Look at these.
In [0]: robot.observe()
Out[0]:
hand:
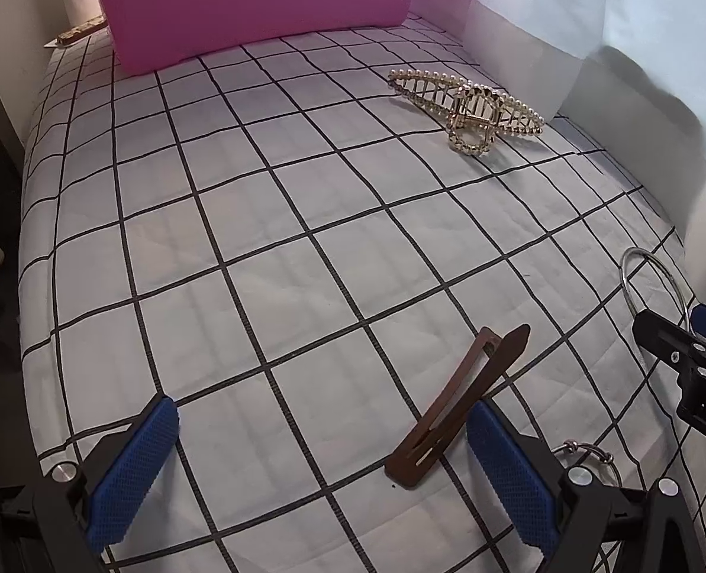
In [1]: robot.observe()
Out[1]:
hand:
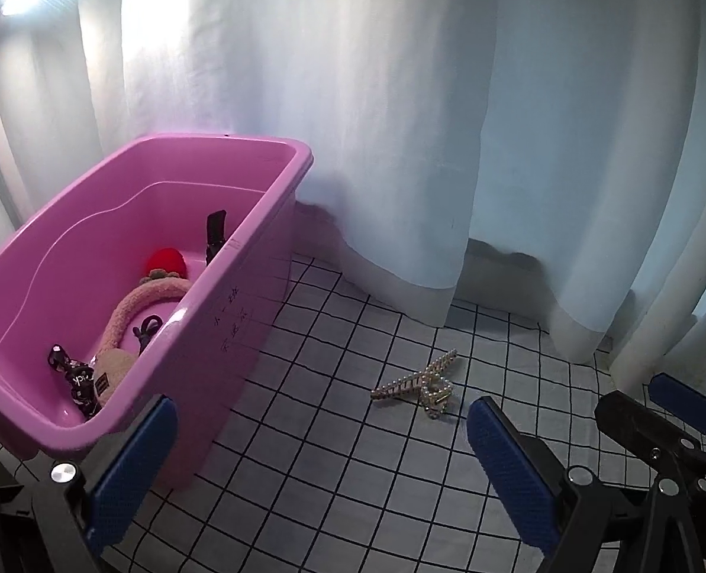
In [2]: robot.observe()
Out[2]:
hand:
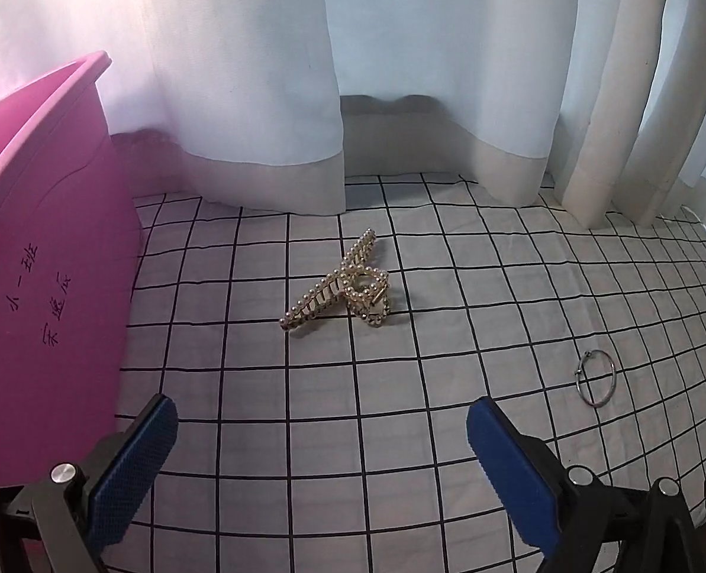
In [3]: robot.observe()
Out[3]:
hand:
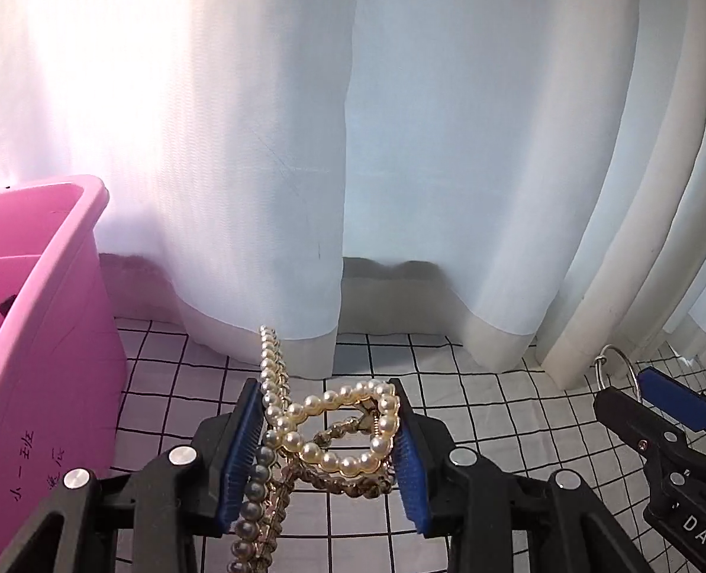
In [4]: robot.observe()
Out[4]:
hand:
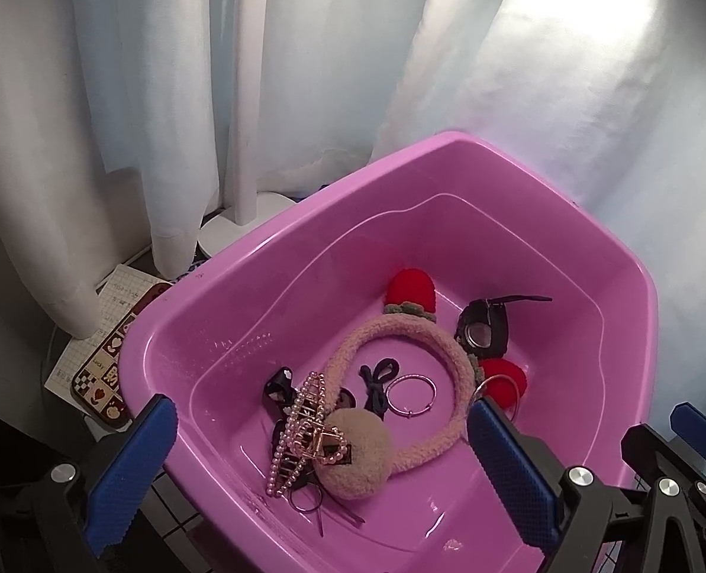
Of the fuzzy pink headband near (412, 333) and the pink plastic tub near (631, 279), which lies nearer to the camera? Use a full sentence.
Comparing the fuzzy pink headband near (412, 333) and the pink plastic tub near (631, 279), the smaller distance from the camera belongs to the pink plastic tub.
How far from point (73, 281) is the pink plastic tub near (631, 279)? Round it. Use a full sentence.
The straight-line distance between the pink plastic tub near (631, 279) and point (73, 281) is 52 cm.
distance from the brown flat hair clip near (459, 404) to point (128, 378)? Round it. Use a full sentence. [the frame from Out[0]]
distance from the brown flat hair clip near (459, 404) to point (128, 378) is roughly 12 cm
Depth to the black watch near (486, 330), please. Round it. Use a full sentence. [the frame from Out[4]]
Judging by eye, the black watch near (486, 330) is 37 cm from the camera.
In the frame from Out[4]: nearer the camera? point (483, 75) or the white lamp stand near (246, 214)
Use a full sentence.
Looking at point (483, 75) and the white lamp stand near (246, 214), what sits nearer the lens is point (483, 75).
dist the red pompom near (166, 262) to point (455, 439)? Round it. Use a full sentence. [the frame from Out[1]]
The vector from the red pompom near (166, 262) to point (455, 439) has a length of 42 cm.
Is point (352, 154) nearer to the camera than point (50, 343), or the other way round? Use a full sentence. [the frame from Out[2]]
Of the two, point (50, 343) and point (352, 154), the one nearest the camera is point (50, 343).
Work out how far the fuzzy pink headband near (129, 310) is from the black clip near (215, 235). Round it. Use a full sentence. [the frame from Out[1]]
The segment joining the fuzzy pink headband near (129, 310) and the black clip near (215, 235) has a length of 15 cm.
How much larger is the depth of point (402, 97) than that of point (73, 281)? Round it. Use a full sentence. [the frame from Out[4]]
The camera's distance to point (402, 97) is greater than its distance to point (73, 281) by 7 cm.
